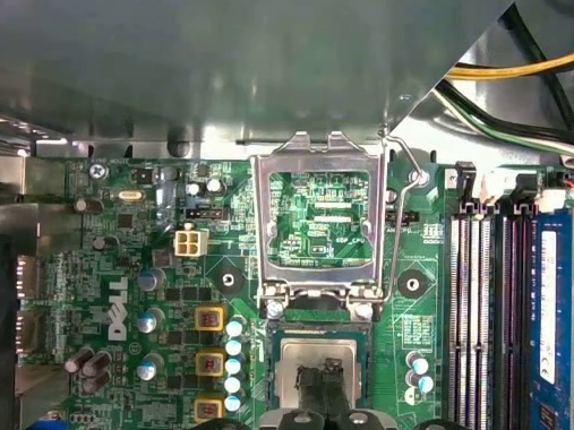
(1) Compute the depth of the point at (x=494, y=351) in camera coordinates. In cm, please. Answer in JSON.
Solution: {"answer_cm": 17.7}
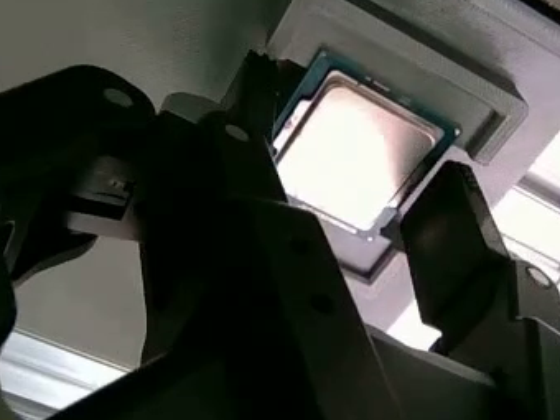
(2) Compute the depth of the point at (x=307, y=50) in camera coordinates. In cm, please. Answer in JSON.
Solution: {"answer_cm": 13.7}
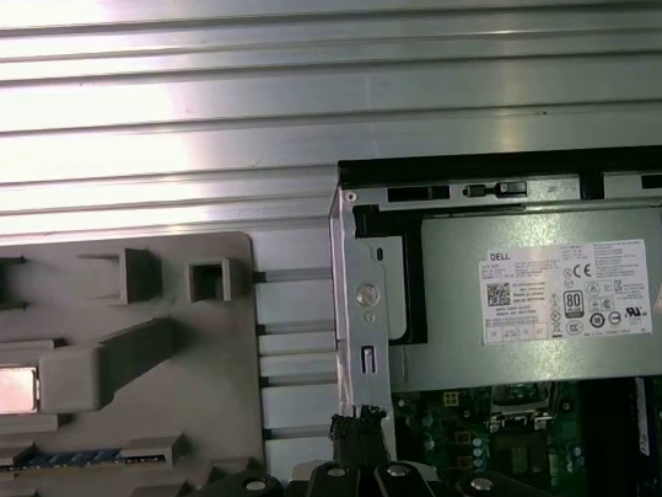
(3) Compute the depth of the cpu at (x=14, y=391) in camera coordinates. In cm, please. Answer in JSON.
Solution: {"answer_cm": 34.6}
